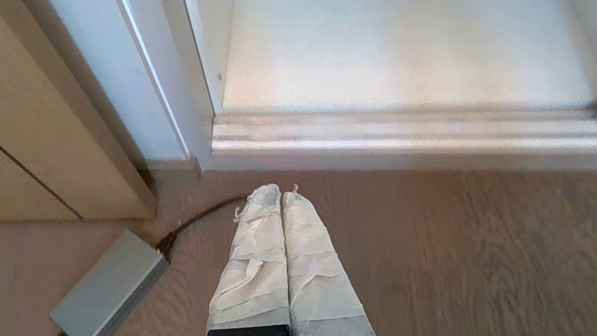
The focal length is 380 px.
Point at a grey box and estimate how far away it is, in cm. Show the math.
Pixel: (88, 315)
Edges: (88, 271), (131, 309)
Span in the image = √((131 - 88)² + (309 - 271)²) = 57 px
True span ≈ 10.7 cm
Depth = focal length · true span / span in the image = 380 · 10.7 / 57 = 71.3 cm
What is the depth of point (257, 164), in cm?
82.2
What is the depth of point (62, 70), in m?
0.458
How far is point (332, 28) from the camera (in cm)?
88.9
